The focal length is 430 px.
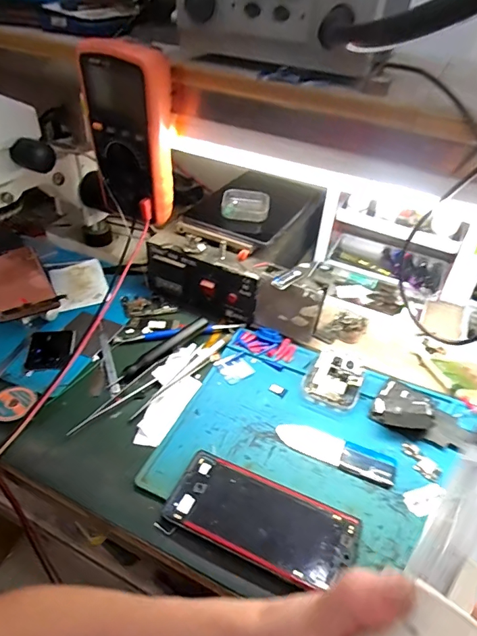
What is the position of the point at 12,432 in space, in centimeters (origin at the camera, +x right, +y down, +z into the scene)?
(-22.3, 11.3, 42.9)

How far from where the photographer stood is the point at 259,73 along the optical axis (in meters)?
0.412

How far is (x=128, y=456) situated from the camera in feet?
1.396

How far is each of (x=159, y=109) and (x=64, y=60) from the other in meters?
0.329

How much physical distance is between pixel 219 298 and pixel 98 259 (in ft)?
0.721

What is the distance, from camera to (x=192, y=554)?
36.4 centimetres

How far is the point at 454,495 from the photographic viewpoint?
215 mm

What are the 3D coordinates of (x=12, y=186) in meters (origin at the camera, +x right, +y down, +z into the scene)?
(-0.245, -0.143, 0.472)

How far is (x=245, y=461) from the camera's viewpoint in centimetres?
43.2

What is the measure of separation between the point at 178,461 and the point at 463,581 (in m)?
0.282

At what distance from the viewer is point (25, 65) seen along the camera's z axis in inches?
30.58

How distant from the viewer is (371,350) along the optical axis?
0.566 meters

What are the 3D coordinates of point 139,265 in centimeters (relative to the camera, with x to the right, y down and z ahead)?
(-15.0, -8.0, 65.9)

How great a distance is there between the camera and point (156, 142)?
447mm

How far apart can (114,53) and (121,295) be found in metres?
0.296

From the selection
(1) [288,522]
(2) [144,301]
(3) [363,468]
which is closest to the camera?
(1) [288,522]

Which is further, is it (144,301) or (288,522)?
(144,301)

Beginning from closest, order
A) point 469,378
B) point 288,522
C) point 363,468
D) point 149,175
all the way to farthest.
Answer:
1. point 288,522
2. point 363,468
3. point 149,175
4. point 469,378

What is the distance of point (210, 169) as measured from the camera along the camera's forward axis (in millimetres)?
681

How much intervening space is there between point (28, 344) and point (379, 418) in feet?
1.374

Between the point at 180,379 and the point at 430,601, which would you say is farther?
the point at 180,379

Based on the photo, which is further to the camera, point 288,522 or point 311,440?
point 311,440

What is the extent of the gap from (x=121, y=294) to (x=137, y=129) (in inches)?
9.21
